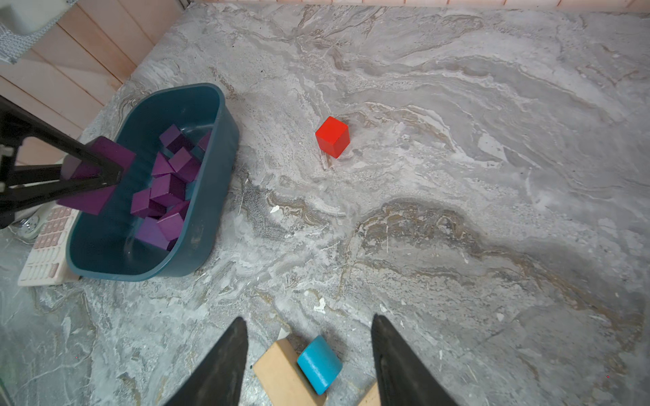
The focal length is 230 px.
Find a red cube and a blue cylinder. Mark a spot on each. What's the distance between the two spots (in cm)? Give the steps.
Red cube: pixel (332, 137), depth ≈ 27.1 cm
Blue cylinder: pixel (319, 364), depth ≈ 19.0 cm
Gap in the image plane ≈ 19.9 cm
Depth gap = 27.1 - 19.0 = 8.1 cm
Straight-line distance = sqrt(gap in the image plane^2 + depth gap^2) = sqrt(19.9^2 + 8.1^2) = 21.5 cm
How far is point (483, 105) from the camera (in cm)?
27.0
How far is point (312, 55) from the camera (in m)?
0.381
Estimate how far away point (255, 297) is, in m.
0.252
